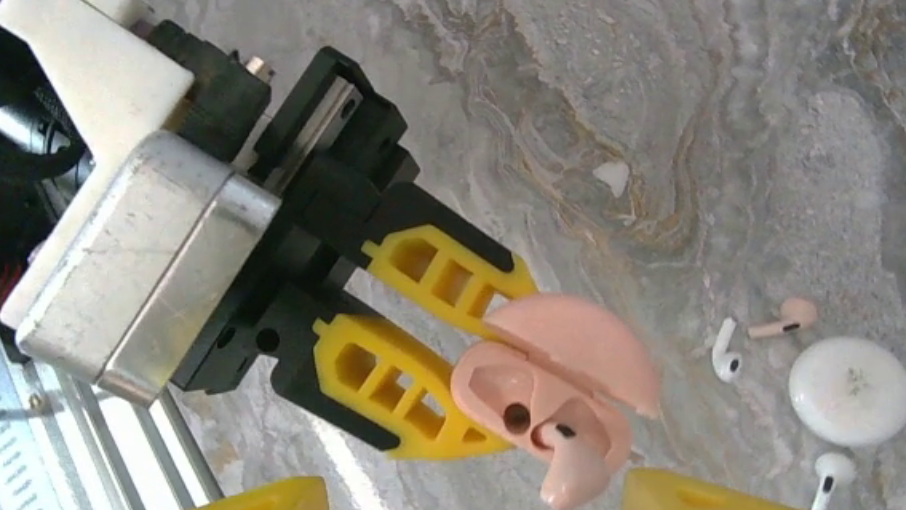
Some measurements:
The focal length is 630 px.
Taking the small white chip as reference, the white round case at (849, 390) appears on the right side in the photo.
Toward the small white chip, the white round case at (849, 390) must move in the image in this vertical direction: up.
